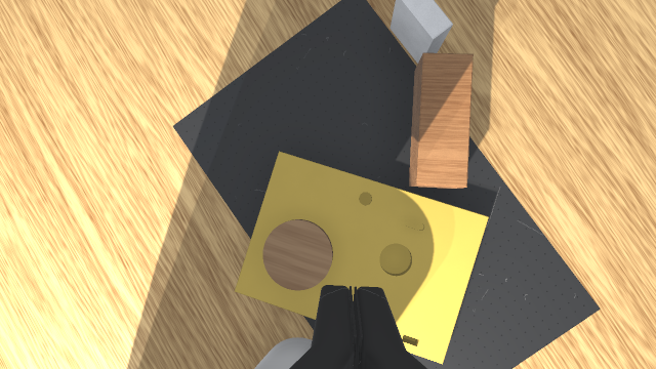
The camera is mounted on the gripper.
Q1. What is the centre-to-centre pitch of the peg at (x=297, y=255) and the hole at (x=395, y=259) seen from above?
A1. Roughly 7.7 cm

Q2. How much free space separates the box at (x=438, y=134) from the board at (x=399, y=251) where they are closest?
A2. Roughly 0.5 cm

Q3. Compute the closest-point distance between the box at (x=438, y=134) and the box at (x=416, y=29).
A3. Roughly 0.4 cm

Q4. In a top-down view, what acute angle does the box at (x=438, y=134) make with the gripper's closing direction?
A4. Roughly 89°

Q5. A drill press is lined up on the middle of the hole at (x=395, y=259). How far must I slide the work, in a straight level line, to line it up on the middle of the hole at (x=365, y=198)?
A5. Roughly 5.3 cm

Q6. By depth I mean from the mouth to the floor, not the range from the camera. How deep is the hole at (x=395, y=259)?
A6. Roughly 0.8 cm

